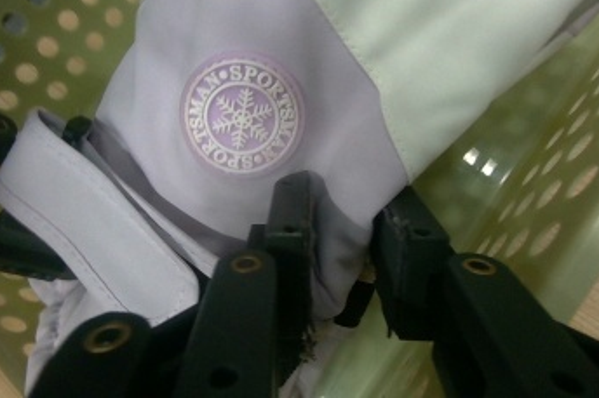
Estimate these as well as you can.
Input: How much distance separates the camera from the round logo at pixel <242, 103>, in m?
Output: Its depth is about 0.089 metres.
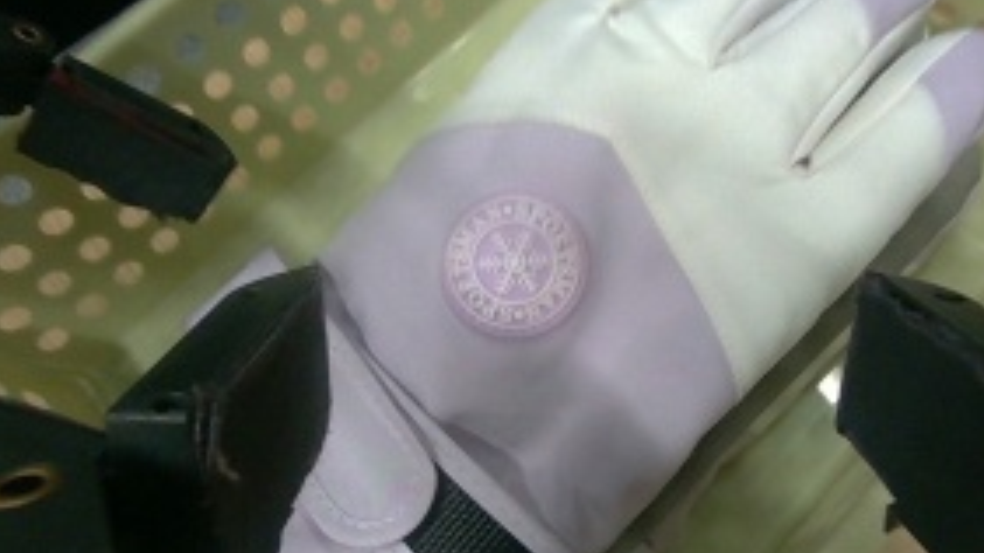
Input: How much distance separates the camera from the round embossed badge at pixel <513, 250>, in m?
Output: Its depth is about 0.154 metres.
